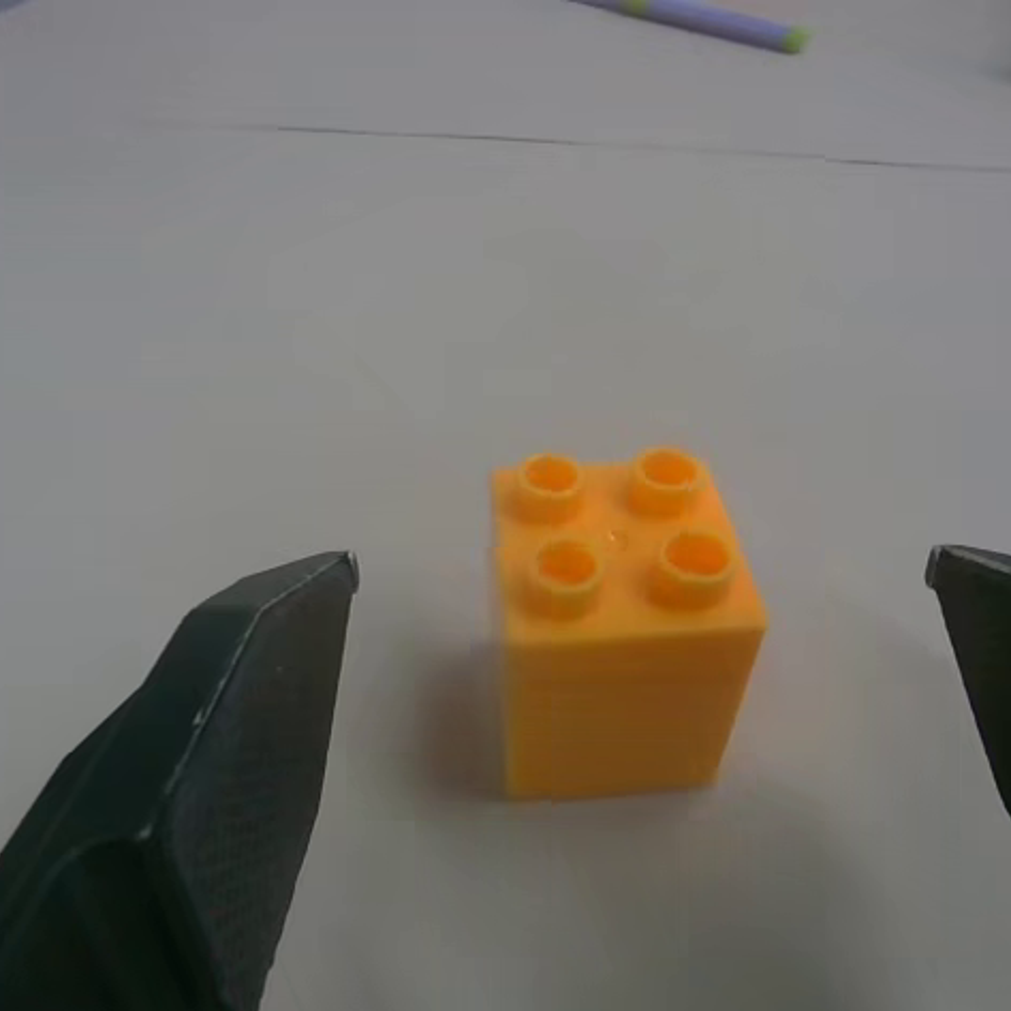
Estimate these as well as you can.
Q1. Can you estimate how wide the yellow-orange cube actually is in inches?
A1. 1.2

Q2. What would a ruler say the yellow-orange cube is, lengthwise in inches?
A2. 1.9

Q3. Estimate the camera's range to the yellow-orange cube. Answer in inches.
A3. 3.8

